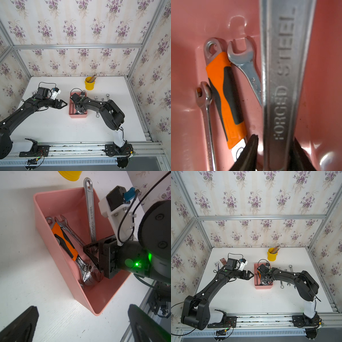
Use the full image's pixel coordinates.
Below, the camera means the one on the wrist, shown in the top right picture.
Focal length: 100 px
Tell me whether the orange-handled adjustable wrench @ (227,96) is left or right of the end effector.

Left.

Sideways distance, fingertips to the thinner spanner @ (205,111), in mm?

81 millimetres to the left.

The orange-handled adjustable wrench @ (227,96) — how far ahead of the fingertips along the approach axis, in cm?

Roughly 3.2 centimetres.

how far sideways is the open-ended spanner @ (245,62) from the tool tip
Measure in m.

0.031 metres to the left.

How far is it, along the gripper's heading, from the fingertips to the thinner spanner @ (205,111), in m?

Roughly 0.030 metres.

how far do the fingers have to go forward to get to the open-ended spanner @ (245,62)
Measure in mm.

Roughly 56 millimetres.

